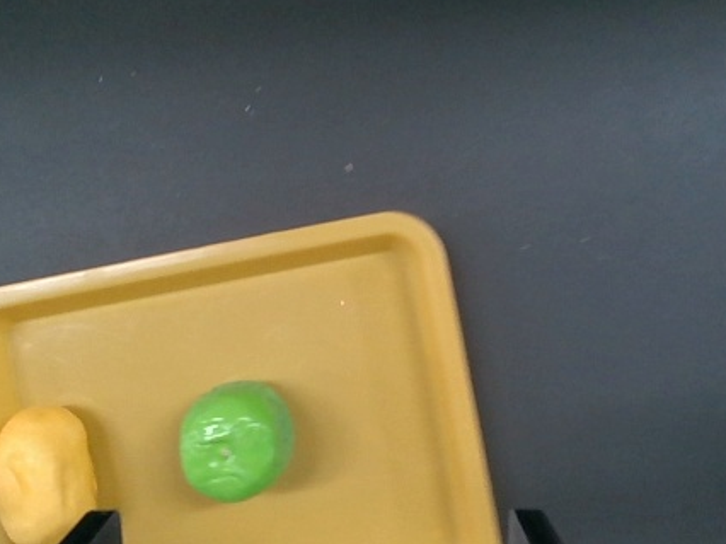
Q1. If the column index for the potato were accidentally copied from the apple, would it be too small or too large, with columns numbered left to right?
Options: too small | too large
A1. too large

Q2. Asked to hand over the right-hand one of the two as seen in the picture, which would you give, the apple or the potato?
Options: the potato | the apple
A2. the apple

